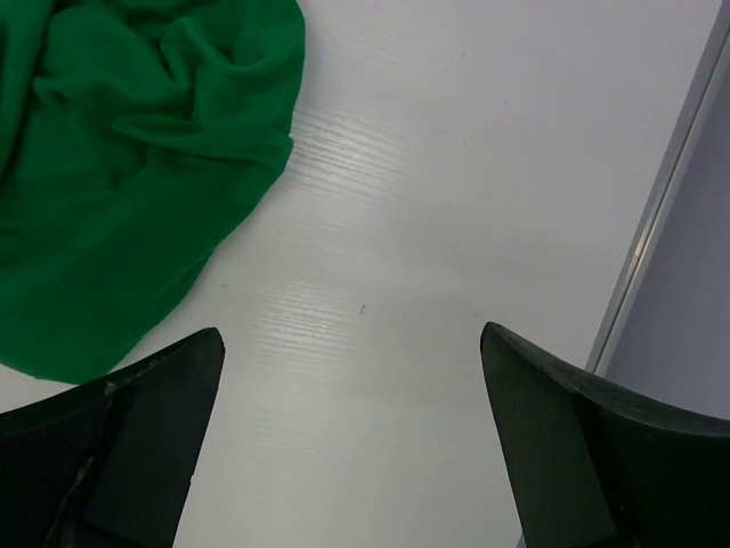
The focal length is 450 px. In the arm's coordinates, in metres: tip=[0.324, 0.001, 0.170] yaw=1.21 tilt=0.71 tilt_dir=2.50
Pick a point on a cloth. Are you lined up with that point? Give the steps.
Cloth: at (145, 109)
Spot straight below the gripper: (307, 265)
Offset right in the image ~ -0.074 m
Offset up in the image ~ 0.083 m
Image right, in the arm's axes = (cos(yaw), sin(yaw)) = (cos(1.21), sin(1.21)) = (0.353, 0.936)
Image up, in the arm's axes = (-sin(yaw), cos(yaw)) = (-0.936, 0.353)
Move = offset right * image right + offset up * image up = -0.074 * (0.353, 0.936) + 0.083 * (-0.936, 0.353) = (-0.104, -0.040) m
New position = tip + move = (0.324, 0.001) + (-0.104, -0.040) = (0.220, -0.039) m
Length of the move = sqrt((-0.104)**2 + (-0.040)**2) = 0.111 m
Lined up (within 0.02 m)? 0.111 >= 0.02, so no
